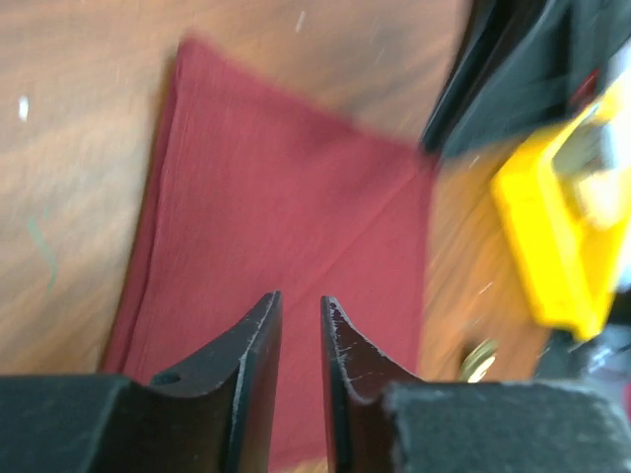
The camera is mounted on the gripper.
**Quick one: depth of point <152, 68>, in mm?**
212 millimetres.

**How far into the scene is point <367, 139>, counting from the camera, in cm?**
31.5 centimetres.

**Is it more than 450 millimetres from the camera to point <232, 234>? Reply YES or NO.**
NO.

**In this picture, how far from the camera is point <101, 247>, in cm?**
19.2 centimetres.

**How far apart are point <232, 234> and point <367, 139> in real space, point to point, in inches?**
5.7 inches.

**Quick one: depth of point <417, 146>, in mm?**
356 millimetres.

